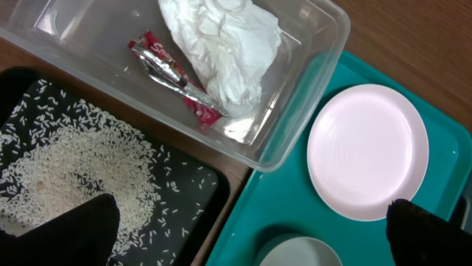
<question>My fingers vs the red wrapper at column 207, row 115: how far apart, left to right? Answer in centimeters. Roughly is fine. Spell it out.</question>
<answer>Left: six centimetres</answer>
<question>My fingers vs the teal tray at column 281, row 208: how far apart, left to right? Answer in centimeters. Roughly is fine. Spell it out.</question>
<answer>Right: four centimetres</answer>
<question>how far till the fingertips are even with the red wrapper at column 207, row 115
Answer in centimeters. Roughly is fine. Spell it out.</question>
<answer>Twenty-three centimetres</answer>
<question>From the tips of the fingers, how far forward along the approach axis is the teal tray at column 281, row 208? Answer in centimeters. Roughly is fine. Spell it out.</question>
<answer>Twenty-one centimetres</answer>
